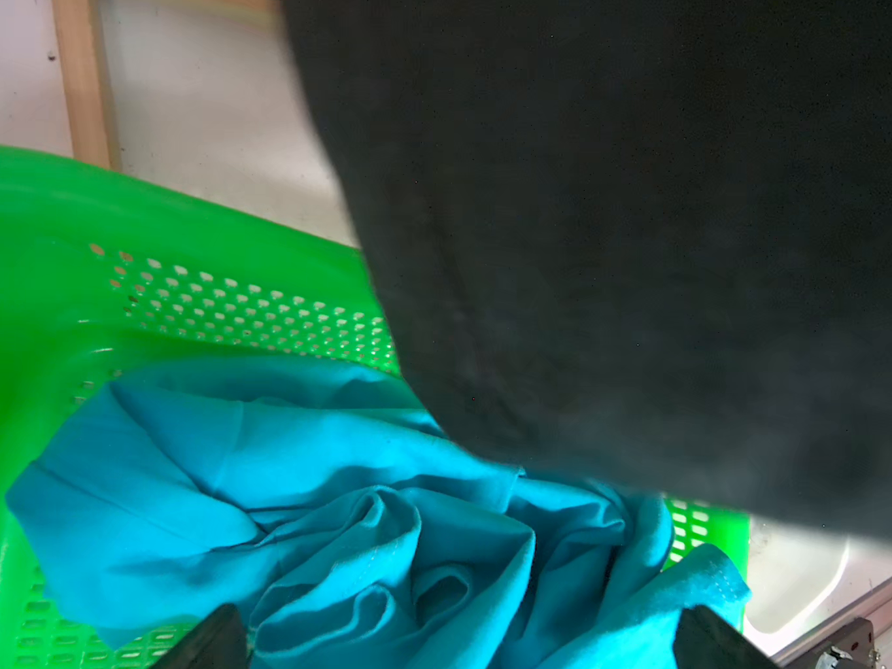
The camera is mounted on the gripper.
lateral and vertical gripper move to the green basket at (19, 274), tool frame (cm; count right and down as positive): [-13, -6]
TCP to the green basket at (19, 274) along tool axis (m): 0.06
